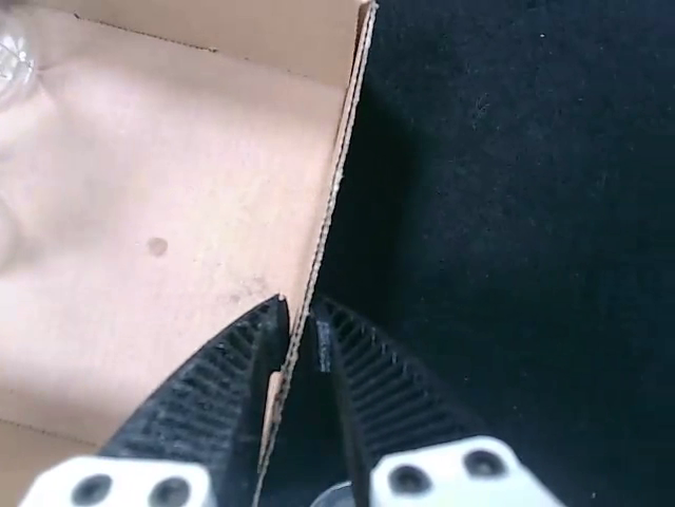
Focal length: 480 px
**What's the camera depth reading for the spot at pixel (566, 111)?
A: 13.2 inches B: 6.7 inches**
B

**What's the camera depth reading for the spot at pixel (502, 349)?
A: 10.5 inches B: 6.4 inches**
B

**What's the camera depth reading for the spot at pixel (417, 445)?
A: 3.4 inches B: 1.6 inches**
A

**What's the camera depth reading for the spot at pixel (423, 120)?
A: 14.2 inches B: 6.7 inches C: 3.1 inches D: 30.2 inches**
B

